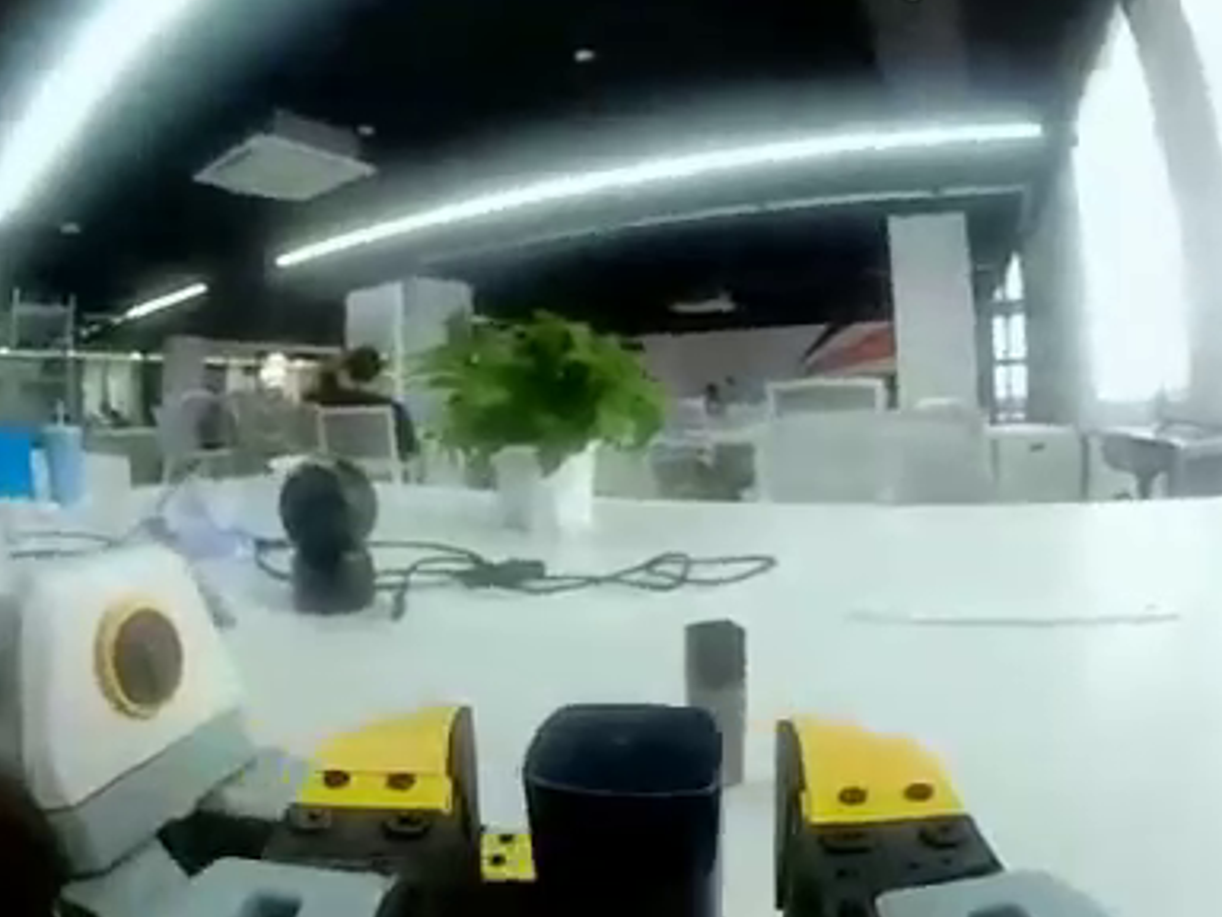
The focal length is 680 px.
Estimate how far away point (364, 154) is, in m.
3.397
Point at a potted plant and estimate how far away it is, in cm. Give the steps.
Position in the image: (545, 390)
Endpoints: (480, 457), (620, 341)
Span in pixels = sqrt((620 - 480)^2 + (457 - 341)^2) = 182 px
Actual span: about 24.8 cm
Distance = focal length * actual span / span in pixels = 680 * 24.8 / 182 = 92.7 cm
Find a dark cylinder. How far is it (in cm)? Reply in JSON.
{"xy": [615, 775], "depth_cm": 8.4}
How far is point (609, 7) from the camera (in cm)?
249.3
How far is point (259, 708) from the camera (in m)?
0.335
